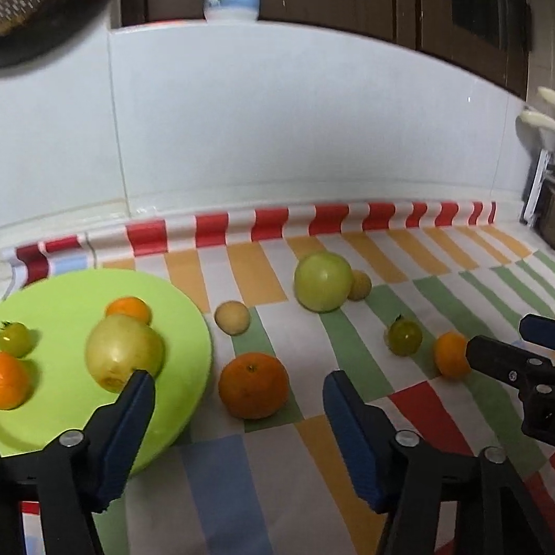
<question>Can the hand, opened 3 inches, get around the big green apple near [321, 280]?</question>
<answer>yes</answer>
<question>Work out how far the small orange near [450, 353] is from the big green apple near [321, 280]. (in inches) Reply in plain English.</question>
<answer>Roughly 4.5 inches in a straight line.</answer>
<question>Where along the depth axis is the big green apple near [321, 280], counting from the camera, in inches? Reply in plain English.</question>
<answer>Close to 9.5 inches.</answer>
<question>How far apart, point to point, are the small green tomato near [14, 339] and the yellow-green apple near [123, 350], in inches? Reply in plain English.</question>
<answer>Looks like 4.3 inches.</answer>
